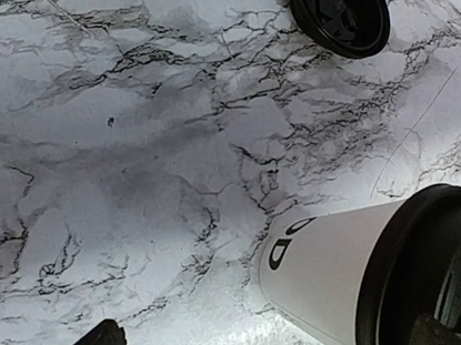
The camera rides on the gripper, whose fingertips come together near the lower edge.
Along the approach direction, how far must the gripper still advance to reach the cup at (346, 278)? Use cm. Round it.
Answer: 3 centimetres
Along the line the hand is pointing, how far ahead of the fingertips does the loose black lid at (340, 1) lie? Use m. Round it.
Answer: 0.23 metres
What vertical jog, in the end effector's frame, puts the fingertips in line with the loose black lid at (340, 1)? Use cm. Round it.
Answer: 8 centimetres up
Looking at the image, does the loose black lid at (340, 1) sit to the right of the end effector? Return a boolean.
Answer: true
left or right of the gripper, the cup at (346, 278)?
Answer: right
